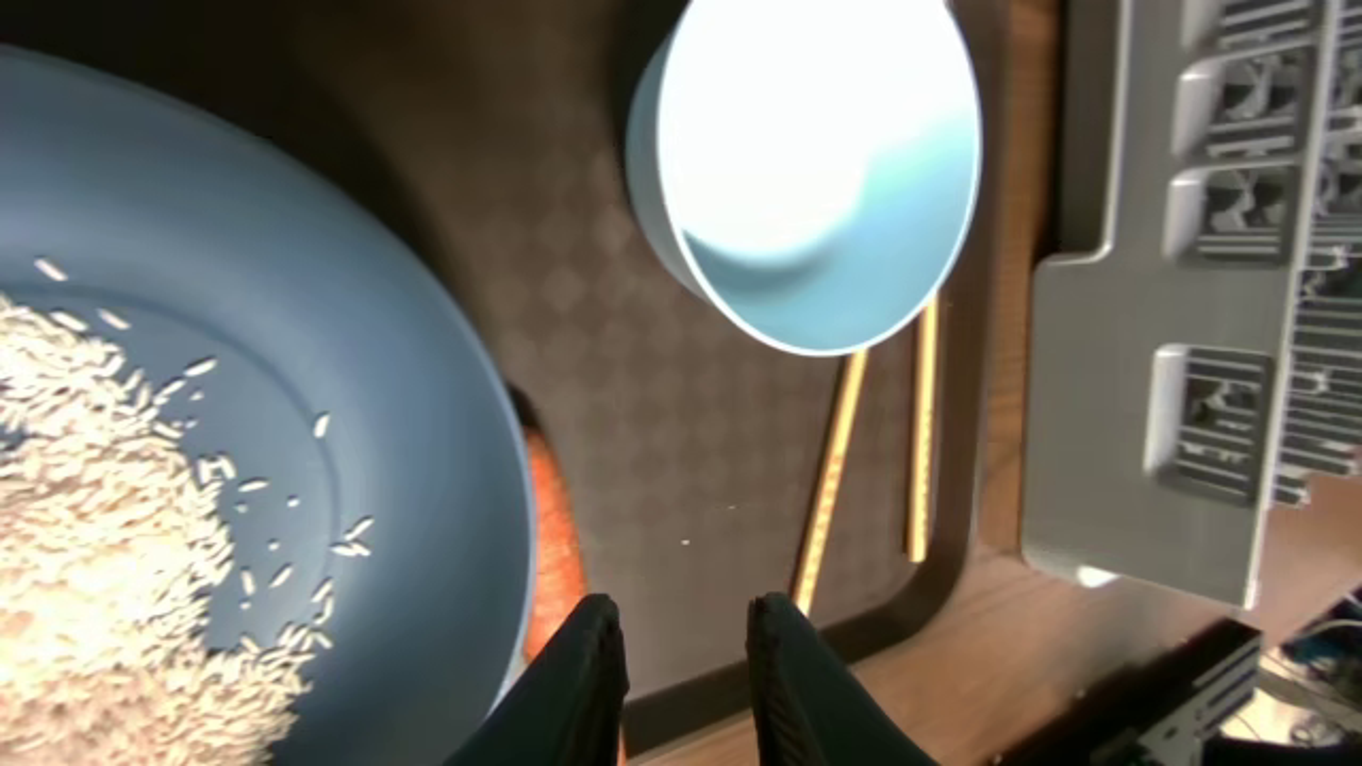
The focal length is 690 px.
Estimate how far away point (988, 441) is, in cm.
33.4
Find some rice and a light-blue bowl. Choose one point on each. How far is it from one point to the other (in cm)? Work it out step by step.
Rice: at (120, 694), depth ~ 16.7 cm
Light-blue bowl: at (801, 141), depth ~ 24.0 cm
Offset across the image ~ 24.0 cm
Depth offset = 24.0 - 16.7 = 7.3 cm
Straight-line distance = sqrt(offset across the image**2 + depth offset**2) = sqrt(24.0**2 + 7.3**2) = 25.1 cm
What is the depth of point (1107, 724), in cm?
42.9
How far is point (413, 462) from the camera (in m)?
0.186
